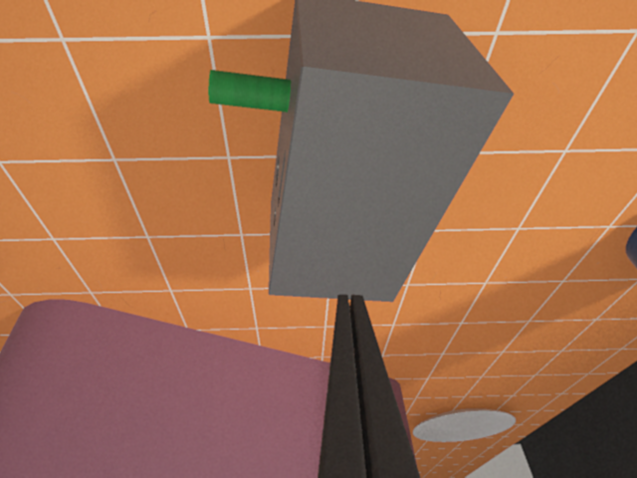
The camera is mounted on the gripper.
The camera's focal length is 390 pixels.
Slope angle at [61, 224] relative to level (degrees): 0
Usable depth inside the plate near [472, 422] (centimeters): 1
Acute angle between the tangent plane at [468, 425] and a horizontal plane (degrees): 2
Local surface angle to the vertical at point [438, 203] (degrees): 90
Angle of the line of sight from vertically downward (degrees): 48
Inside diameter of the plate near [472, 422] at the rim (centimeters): 13
